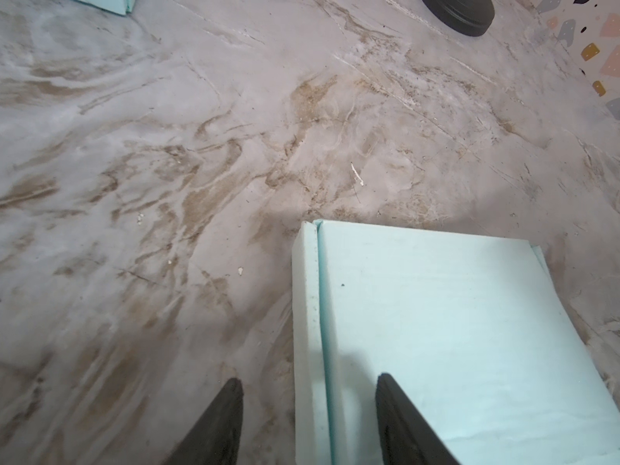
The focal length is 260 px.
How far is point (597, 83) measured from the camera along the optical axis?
46.6cm

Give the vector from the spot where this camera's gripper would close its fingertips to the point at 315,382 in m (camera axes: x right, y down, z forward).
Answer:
(0.003, -0.001, 0.006)

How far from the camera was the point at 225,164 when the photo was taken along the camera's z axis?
0.553 ft

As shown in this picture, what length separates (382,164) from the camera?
21.3cm

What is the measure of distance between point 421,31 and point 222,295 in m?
0.35

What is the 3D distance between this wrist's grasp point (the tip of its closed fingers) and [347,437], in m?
0.02

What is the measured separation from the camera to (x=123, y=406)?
0.362ft

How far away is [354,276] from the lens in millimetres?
119

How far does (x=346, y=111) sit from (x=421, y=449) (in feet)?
0.71

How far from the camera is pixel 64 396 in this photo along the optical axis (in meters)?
0.11

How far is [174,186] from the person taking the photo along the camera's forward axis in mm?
153

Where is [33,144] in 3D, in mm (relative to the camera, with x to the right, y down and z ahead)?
(-145, -43, 138)

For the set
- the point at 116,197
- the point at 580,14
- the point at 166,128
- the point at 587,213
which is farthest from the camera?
the point at 580,14

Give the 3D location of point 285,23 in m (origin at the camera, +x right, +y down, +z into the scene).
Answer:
(-0.022, -0.172, 0.238)

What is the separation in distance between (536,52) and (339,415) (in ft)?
1.76

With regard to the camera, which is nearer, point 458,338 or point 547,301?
point 458,338

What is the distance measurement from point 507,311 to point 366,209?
10.0 centimetres

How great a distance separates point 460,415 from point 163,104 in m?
0.22

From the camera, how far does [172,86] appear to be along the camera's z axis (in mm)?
178

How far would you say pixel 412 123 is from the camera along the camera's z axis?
0.24 metres

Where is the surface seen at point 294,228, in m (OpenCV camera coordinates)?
(-0.010, -0.002, 0.167)

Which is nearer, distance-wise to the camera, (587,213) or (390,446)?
(390,446)

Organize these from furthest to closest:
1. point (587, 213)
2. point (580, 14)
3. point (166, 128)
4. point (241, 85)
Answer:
point (580, 14)
point (587, 213)
point (241, 85)
point (166, 128)

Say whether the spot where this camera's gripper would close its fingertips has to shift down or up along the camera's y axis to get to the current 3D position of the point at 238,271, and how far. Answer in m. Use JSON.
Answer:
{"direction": "up", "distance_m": 0.034}

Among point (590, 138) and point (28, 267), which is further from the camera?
point (590, 138)

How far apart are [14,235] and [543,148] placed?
1.482 feet

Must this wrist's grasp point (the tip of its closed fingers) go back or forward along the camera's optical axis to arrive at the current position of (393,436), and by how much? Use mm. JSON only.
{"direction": "back", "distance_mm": 18}
